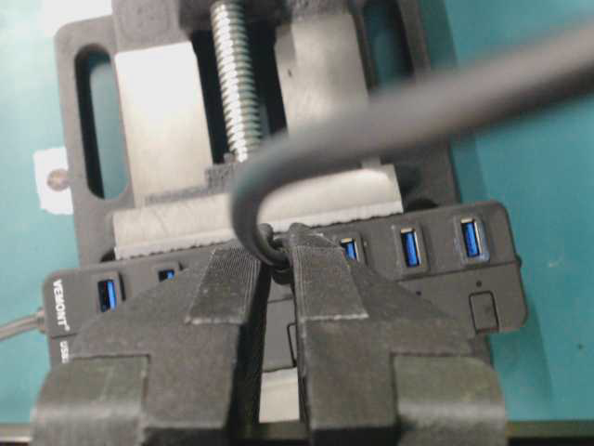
> What depth does the camera see the surface at column 75, row 141 at?
Approx. 26.5 cm
> I need to know which of the surface at column 461, row 307 and the surface at column 341, row 100 is farther from the camera.
The surface at column 341, row 100
> Checking: how far is the surface at column 266, row 105 from my camera right now?
Approx. 25.4 cm
> i need the depth for the surface at column 337, row 13
Approx. 24.8 cm
